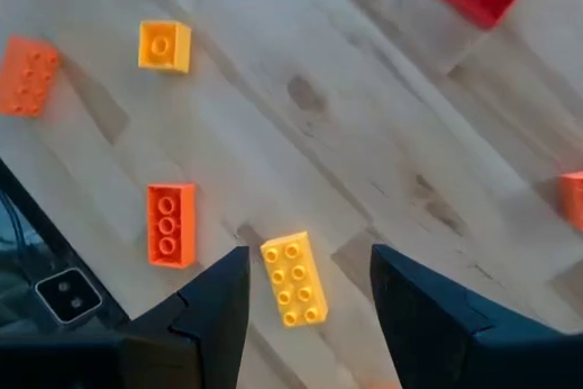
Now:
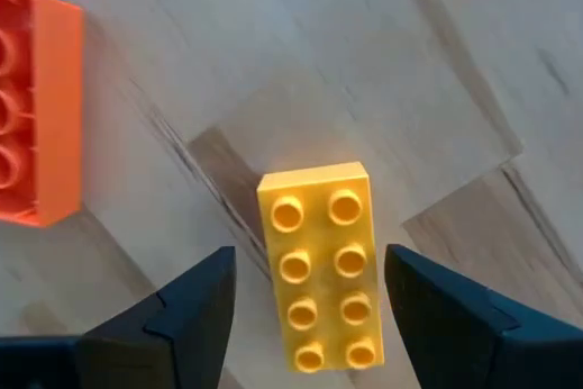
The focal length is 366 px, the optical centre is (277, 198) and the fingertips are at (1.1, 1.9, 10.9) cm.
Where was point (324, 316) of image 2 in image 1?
[293, 297]
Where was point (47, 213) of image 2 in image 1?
[184, 262]
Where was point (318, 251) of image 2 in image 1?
[285, 269]
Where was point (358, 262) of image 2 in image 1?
[301, 273]
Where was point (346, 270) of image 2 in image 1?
[297, 276]
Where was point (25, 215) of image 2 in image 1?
[176, 263]
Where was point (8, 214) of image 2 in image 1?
[170, 263]
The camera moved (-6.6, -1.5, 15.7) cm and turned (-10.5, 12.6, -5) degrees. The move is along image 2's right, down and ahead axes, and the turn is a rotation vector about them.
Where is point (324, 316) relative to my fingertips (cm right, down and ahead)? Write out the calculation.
Match in image 1: (293, 297)
Lens distortion: small
Corrected for the turn = (293, 297) rotated by (10.5, -12.6, 5) degrees = (207, 226)
Shift in x = 207 - 324 = -117 px
Pixels from centre = 207 - 277 = -70 px
Depth = (focal length · move right - pixels from centre · move ahead) / shift = (366 · (-6.6) - (-70) · 15.7) / (-117) = (-2415.6 - (-1099)) / (-117) = -1316.6 / (-117) = 11.3 cm
Right of the camera = (x - centre x) · depth / focal length = (324 - 277) · 11.3 / 366 = 1.5 cm
Down from the camera = (y - centre y) · depth / focal length = (316 - 198) · 11.3 / 366 = 3.6 cm
Offset = (right, down, depth) - fingertips = (1.5, 3.6, 11.3) - (1.1, 1.9, 10.9) = (0.4, 1.7, 0.4) cm
Would closing now pinch that exact spot? no
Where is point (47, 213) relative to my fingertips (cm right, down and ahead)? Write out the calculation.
Match in image 1: (184, 262)
Lens distortion: small
Corrected for the turn = (184, 262) rotated by (10.5, -12.6, 5) degrees = (91, 184)
Shift in x = 91 - 47 = 44 px
Pixels from centre = 91 - 277 = -186 px
Depth = (focal length · move right - pixels from centre · move ahead) / shift = (366 · (-6.6) - (-186) · 15.7) / 44 = (-2415.6 - (-2920.2)) / 44 = 504.6 / 44 = 11.5 cm
Right of the camera = (x - centre x) · depth / focal length = (47 - 277) · 11.5 / 366 = -7.2 cm
Down from the camera = (y - centre y) · depth / focal length = (213 - 198) · 11.5 / 366 = 0.5 cm
Offset = (right, down, depth) - fingertips = (-7.2, 0.5, 11.5) - (1.1, 1.9, 10.9) = (-8.3, -1.4, 0.6) cm
Would closing now pinch that exact spot? no
